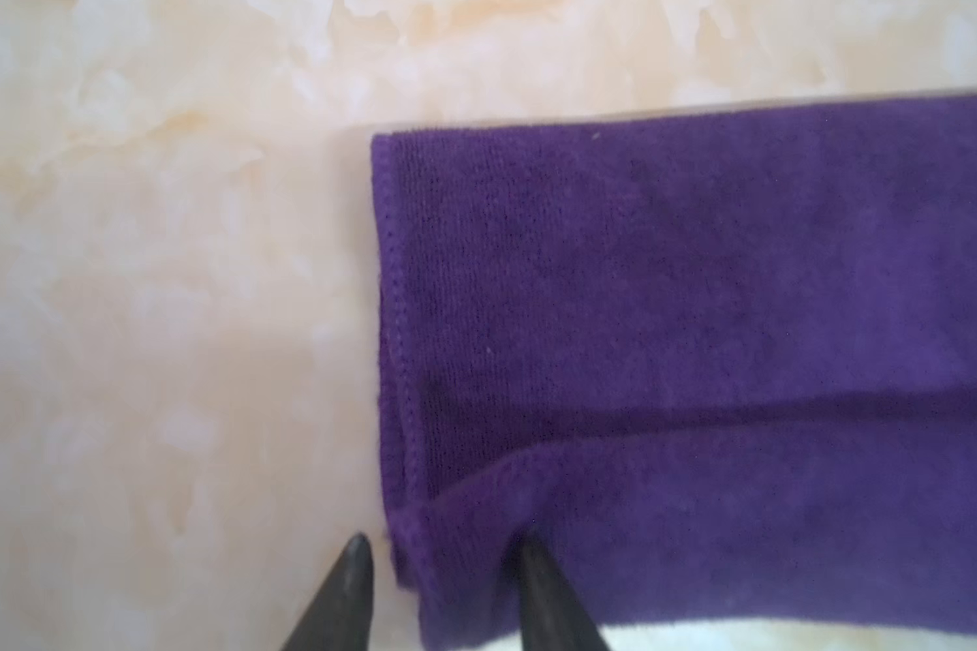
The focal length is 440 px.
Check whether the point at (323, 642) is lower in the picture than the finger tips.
Yes.
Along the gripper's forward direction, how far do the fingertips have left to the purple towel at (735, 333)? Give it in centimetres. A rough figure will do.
Around 3 cm to go.
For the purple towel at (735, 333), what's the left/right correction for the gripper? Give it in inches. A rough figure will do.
Estimate: 3 in to the right.
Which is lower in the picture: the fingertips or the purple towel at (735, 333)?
In the picture, the fingertips appear lower than the purple towel at (735, 333).
